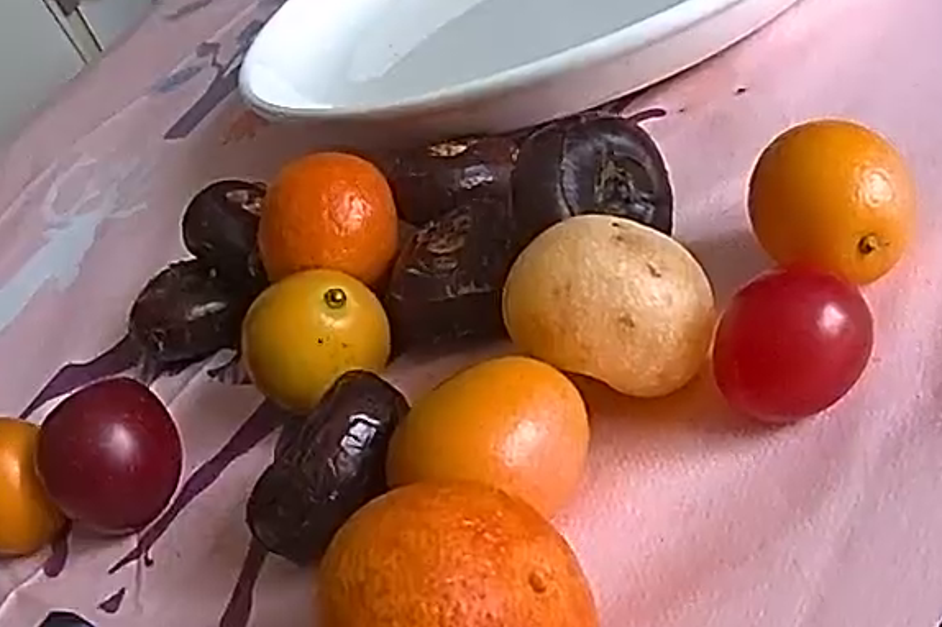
Real-world size check: is the big orange at (458, 626) or the red tomato at (796, 337) larger?
the big orange
For a robot that picked up the red tomato at (796, 337), which way would it carry it to reach the dark chestnut at (322, 478), left or right in the frame?
left
The big orange at (458, 626): which way does the red tomato at (796, 337) have to move to get there, right or left?
left
Considering only the image's vertical axis, to reach the dark chestnut at (322, 478), which way does the red tomato at (796, 337) need to move?
down
